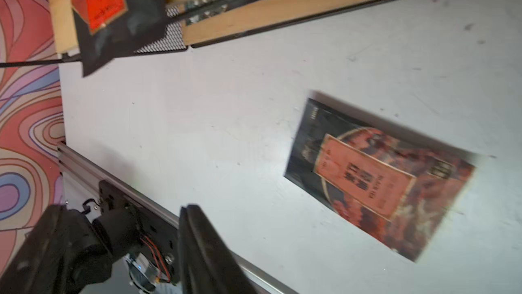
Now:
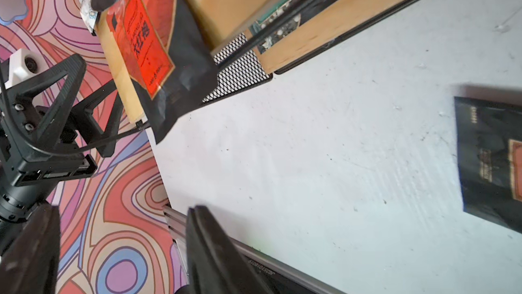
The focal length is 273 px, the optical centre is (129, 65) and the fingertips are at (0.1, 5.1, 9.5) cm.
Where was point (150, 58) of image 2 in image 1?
out of view
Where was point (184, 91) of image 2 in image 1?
[128, 35]
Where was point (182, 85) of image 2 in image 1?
[127, 28]
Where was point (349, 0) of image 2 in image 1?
[266, 3]
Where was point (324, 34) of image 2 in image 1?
[239, 25]
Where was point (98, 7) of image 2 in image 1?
out of view
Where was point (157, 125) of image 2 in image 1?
[89, 60]
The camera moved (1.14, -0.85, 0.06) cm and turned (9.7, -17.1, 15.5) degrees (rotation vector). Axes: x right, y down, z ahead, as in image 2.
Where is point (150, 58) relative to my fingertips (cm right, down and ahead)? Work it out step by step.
Same point in image 1: out of view, so can't triangulate
Depth by eye ≈ 15.0 cm
Right of the camera = (x - centre x) × depth / focal length = (150 - 129) × 15.0 / 273 = 1.2 cm
Down from the camera = (y - centre y) × depth / focal length = (58 - 65) × 15.0 / 273 = -0.4 cm
From the fingertips = (right, down, depth) - fingertips = (1.2, -0.4, 15.0) - (0.1, 5.1, 9.5) = (1.1, -5.5, 5.5) cm
Between the fingers? no
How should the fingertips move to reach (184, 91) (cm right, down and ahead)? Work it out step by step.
Same point in image 1: (128, 35)
Lens distortion: small
With the camera's turn undone = (128, 35) rotated by (-9.7, 17.1, -15.5) degrees = (209, 71)
Disparity in x = 209 - 184 = 25 px
Pixels from centre = 209 - 129 = 80 px
Depth = (focal length × move right - pixels from centre × move ahead) / disparity = (273 × 1.14 - 80 × 0.06) / 25 = (311.22 - 4.8) / 25 = 306.42 / 25 = 12.3 cm
Right of the camera = (x - centre x) × depth / focal length = (184 - 129) × 12.3 / 273 = 2.5 cm
Down from the camera = (y - centre y) × depth / focal length = (91 - 65) × 12.3 / 273 = 1.2 cm
From the fingertips = (right, down, depth) - fingertips = (2.5, 1.2, 12.3) - (0.1, 5.1, 9.5) = (2.4, -3.9, 2.8) cm
Between the fingers? no
